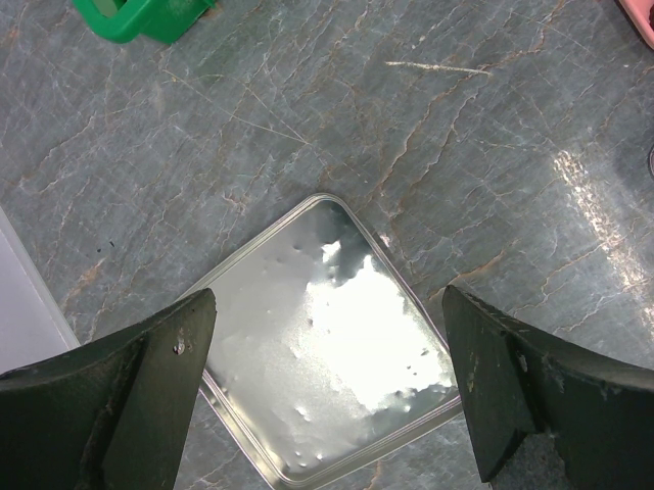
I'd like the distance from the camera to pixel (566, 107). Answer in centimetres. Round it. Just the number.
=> 25
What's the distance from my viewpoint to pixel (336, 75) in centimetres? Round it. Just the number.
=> 27
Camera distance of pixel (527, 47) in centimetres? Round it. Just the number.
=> 25
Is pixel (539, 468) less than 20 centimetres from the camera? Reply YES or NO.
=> YES.
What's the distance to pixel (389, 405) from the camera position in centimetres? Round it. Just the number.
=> 30
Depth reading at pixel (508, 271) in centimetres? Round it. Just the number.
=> 27
